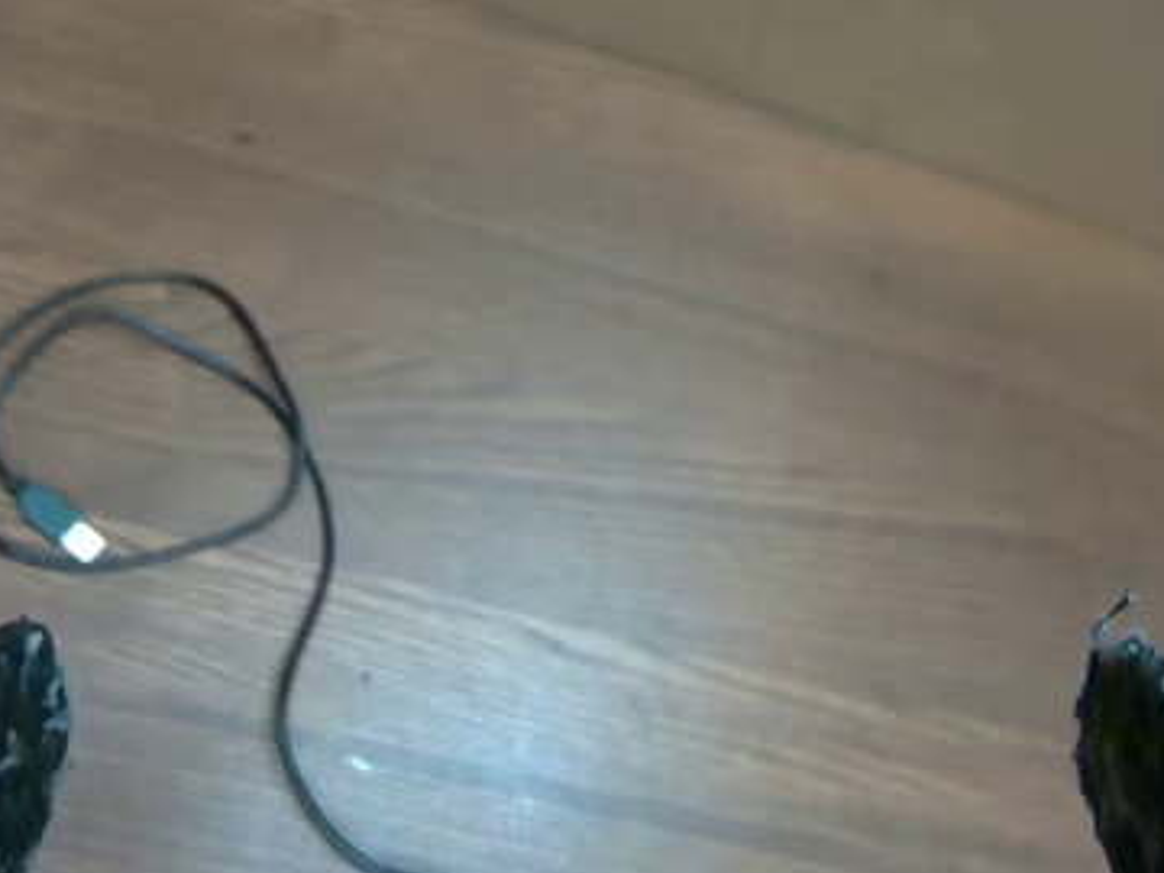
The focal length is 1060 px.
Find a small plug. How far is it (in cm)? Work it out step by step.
Location: (50, 512)
Endpoints: (22, 485), (95, 558)
Apparent size = sqrt((95 - 22)^2 + (558 - 485)^2) = 103 px
Actual size: about 4.6 cm
Distance from the camera = focal length * actual size / apparent size = 1060 * 4.6 / 103 = 47.3 cm
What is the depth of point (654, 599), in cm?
54.6
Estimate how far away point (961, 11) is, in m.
0.634
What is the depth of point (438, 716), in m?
0.489
